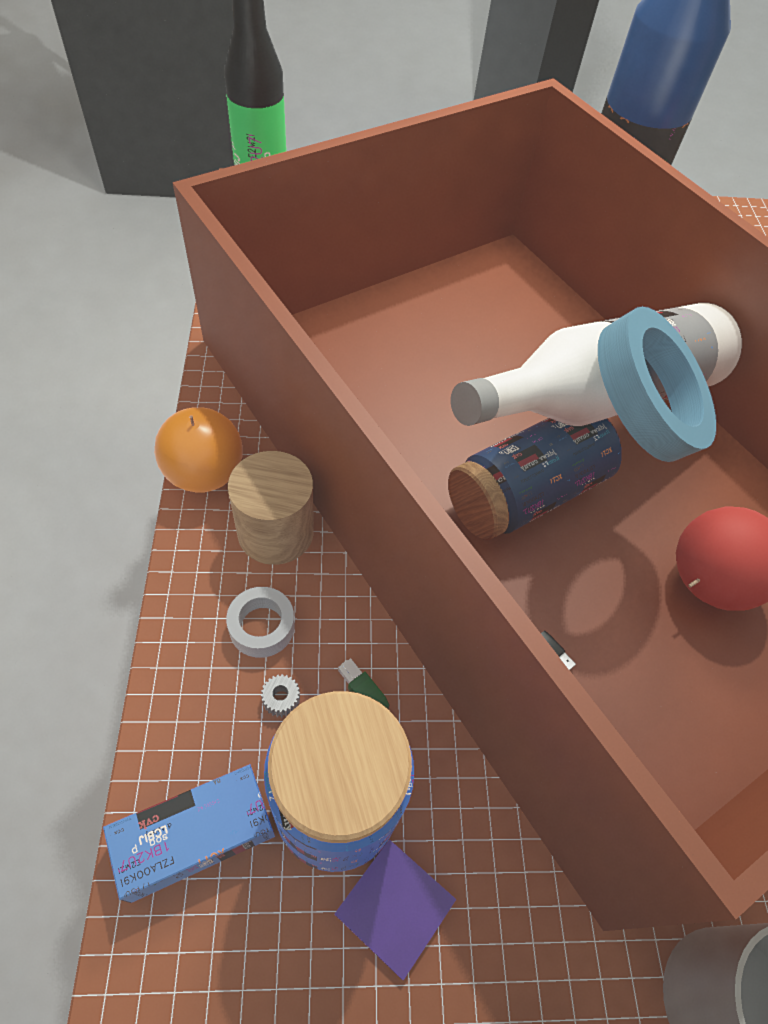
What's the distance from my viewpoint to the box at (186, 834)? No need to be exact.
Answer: 430 millimetres
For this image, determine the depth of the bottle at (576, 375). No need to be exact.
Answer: 502 millimetres
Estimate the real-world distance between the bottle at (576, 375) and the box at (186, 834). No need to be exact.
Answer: 402 millimetres
